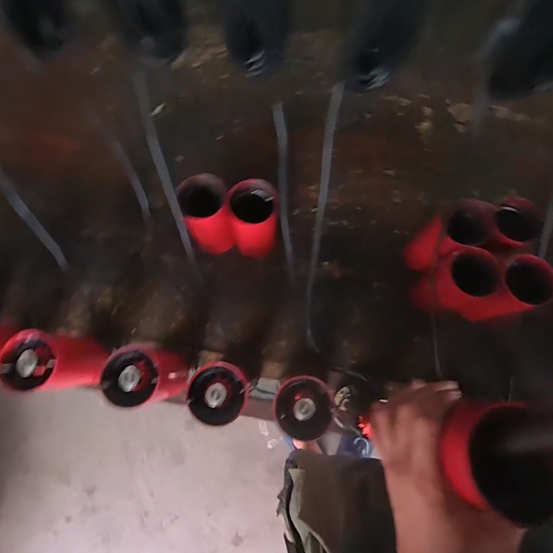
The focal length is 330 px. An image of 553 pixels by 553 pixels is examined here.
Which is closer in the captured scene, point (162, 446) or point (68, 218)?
point (68, 218)

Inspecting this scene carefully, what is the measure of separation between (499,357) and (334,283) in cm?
32.2

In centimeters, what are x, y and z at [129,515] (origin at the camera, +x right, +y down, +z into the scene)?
(-57.0, 92.3, 127.6)

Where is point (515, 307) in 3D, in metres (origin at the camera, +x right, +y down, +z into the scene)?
(0.340, 0.044, 0.469)

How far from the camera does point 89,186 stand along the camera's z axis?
2.372 ft

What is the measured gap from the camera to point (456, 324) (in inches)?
24.47

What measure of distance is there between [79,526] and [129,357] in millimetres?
1271

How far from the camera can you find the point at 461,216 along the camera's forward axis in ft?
1.720

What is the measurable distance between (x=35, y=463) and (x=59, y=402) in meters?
0.231

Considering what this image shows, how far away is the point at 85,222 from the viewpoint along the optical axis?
2.313 ft

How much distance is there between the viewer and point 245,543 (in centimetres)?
122.6

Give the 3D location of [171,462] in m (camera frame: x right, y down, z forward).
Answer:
(-0.415, 0.734, 1.306)

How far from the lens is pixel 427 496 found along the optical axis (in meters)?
0.244

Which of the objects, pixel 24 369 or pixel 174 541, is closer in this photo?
pixel 24 369

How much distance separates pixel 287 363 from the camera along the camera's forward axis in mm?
594

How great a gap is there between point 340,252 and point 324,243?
0.117 ft

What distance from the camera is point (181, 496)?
4.149 ft

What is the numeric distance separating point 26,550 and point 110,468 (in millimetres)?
362

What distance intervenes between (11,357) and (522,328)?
0.809 metres

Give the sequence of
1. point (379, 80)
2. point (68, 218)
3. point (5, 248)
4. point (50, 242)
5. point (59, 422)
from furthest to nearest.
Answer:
point (59, 422) → point (68, 218) → point (5, 248) → point (50, 242) → point (379, 80)

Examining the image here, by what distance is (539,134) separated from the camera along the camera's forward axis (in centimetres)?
71.1

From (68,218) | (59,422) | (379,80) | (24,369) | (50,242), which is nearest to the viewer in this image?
(379,80)

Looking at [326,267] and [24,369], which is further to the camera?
[326,267]
